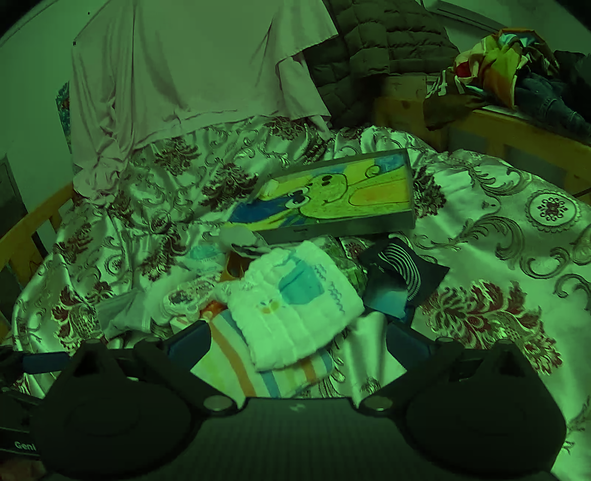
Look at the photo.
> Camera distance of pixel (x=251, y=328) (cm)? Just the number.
24.9
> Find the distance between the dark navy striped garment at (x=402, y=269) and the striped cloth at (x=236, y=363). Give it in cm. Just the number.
23.7
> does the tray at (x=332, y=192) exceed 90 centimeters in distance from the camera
No.
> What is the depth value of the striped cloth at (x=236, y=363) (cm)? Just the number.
23.7
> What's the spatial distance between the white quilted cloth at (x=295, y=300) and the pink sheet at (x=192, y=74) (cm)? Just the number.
109.4
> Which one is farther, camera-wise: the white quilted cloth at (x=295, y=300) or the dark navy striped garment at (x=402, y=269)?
dark navy striped garment
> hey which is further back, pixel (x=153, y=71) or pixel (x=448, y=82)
pixel (x=153, y=71)
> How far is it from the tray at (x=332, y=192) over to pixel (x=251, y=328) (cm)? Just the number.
37.9
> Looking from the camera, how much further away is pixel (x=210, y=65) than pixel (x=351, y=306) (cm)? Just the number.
63.4
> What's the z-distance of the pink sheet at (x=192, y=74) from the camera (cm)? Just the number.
88.1
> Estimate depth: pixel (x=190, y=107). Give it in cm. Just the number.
91.8
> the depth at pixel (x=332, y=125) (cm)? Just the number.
85.5
